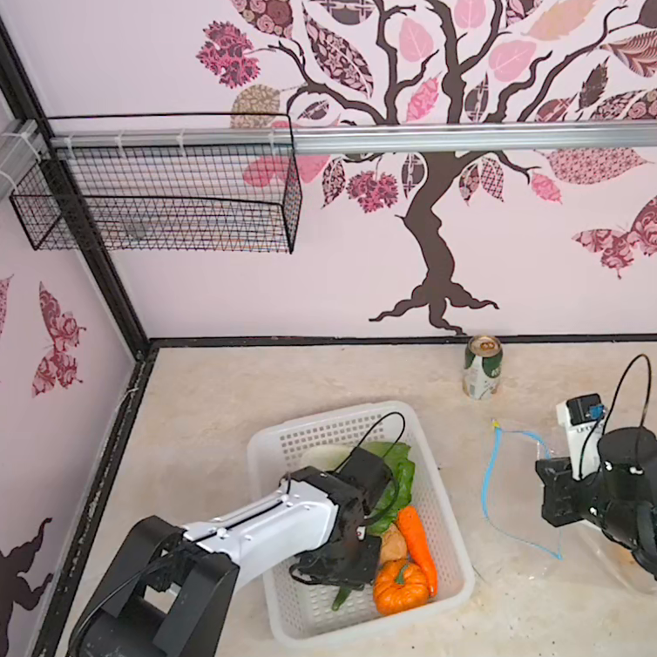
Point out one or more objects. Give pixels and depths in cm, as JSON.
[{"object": "green beverage can", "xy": [482, 366], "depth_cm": 106.7}]
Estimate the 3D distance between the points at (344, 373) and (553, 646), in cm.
60.1
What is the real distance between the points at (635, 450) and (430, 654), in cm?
45.5
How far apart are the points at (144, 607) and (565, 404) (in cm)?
47.2
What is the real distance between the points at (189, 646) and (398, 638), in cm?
46.2
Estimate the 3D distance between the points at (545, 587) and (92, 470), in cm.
79.9
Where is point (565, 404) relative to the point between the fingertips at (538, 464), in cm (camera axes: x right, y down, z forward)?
1.2, -7.8, -9.6
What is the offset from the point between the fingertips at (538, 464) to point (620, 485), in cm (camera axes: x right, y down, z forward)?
4.2, 0.0, -20.0
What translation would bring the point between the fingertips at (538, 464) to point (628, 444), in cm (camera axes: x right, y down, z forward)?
4.9, -4.0, -19.9
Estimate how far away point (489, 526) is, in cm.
82.9
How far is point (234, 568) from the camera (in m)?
0.484
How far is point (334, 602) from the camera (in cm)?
88.4
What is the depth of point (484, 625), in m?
0.893
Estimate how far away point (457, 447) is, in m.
1.077
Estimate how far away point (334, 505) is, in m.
0.652
